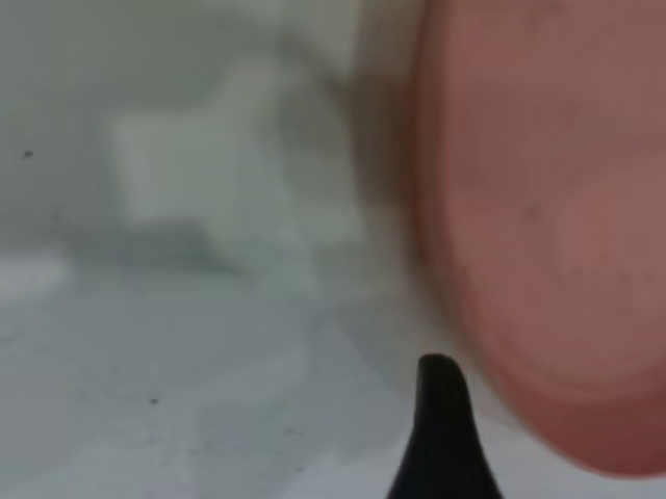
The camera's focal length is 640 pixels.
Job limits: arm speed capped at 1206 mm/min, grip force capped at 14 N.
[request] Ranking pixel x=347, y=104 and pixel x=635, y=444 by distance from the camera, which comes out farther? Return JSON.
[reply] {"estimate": "pixel x=635, y=444"}
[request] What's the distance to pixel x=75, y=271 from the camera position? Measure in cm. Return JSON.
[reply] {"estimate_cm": 12.6}
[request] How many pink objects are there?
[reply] One
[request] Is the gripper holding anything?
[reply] No, nothing visible
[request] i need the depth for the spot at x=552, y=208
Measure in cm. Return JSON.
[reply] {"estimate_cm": 18.3}
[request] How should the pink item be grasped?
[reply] Gently, by its rim or edge
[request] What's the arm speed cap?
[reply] 1206 mm/min
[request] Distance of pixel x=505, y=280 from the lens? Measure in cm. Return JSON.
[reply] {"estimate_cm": 17.9}
